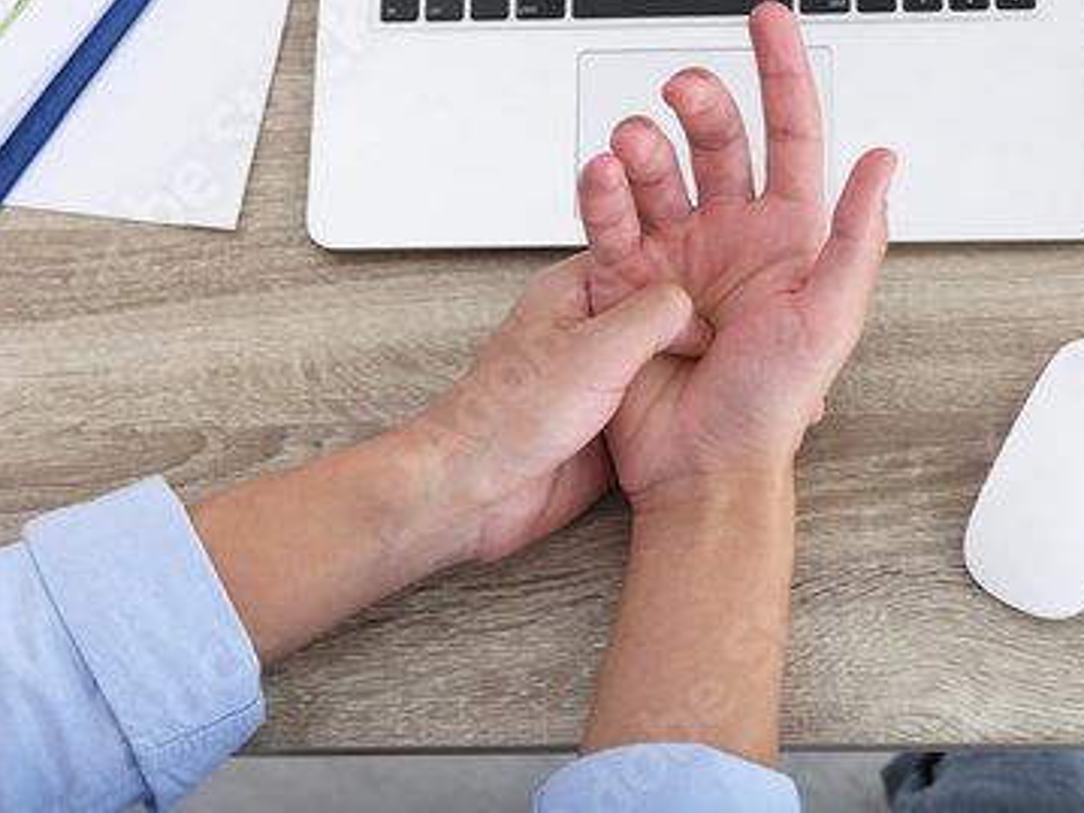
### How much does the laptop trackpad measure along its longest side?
0.11 m

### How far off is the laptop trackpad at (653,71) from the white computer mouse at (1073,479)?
0.24 m

